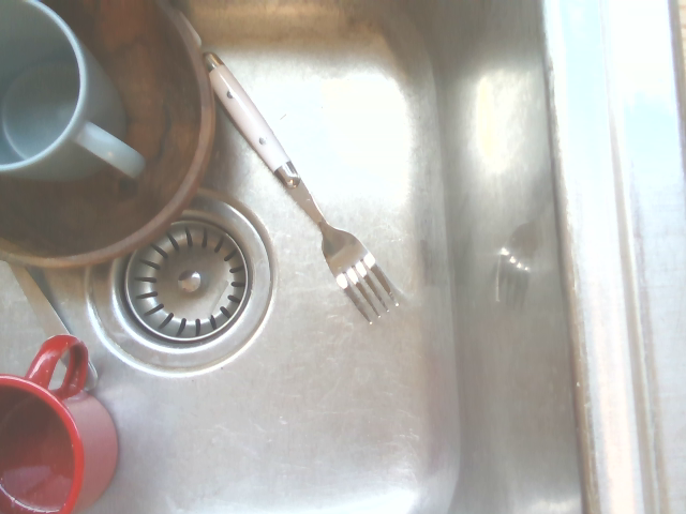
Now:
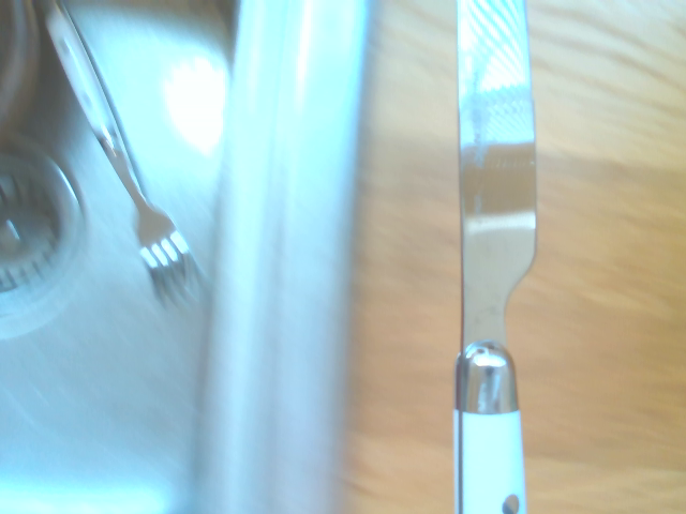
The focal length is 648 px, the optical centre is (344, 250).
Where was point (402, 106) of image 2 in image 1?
out of view
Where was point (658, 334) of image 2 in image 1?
out of view
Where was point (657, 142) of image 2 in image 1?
out of view
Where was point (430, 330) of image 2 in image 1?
out of view
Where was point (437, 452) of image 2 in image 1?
out of view
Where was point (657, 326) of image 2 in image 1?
out of view
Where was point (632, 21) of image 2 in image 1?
out of view
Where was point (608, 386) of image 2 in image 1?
out of view
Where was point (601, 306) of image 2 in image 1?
out of view
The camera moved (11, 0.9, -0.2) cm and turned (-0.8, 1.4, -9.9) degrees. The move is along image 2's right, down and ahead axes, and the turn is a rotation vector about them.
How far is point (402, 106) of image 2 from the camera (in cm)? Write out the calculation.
In image 1: out of view, so can't triangulate
Estimated depth ~ 21.4 cm
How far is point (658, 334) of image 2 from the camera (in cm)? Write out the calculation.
In image 1: out of view, so can't triangulate
Estimated depth ~ 21.1 cm
